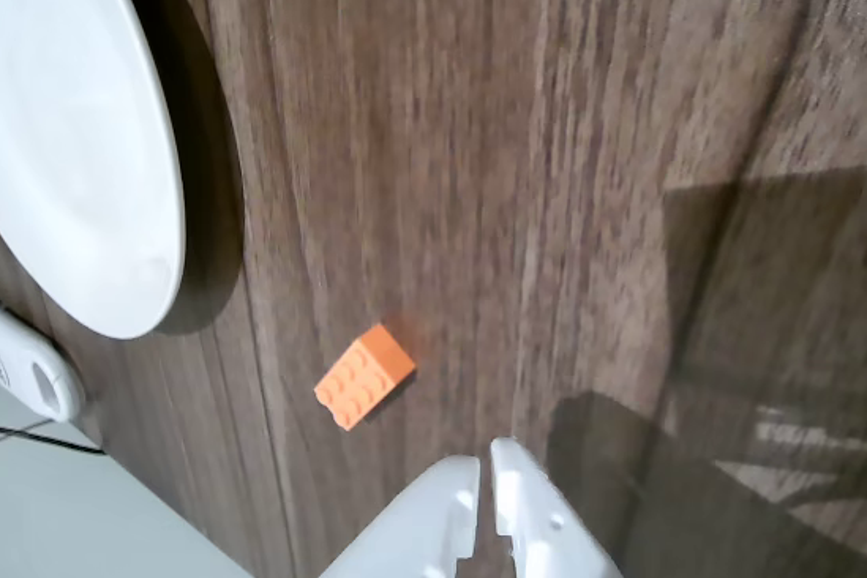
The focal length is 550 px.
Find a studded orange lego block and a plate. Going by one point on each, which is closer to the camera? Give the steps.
Studded orange lego block: at (373, 365), depth ≈ 14.3 cm
Plate: at (63, 125), depth ≈ 20.0 cm
Compare the depths: 14.3 < 20.0
Closer: studded orange lego block
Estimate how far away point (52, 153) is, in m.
0.210
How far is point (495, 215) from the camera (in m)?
0.115
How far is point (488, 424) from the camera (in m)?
0.136
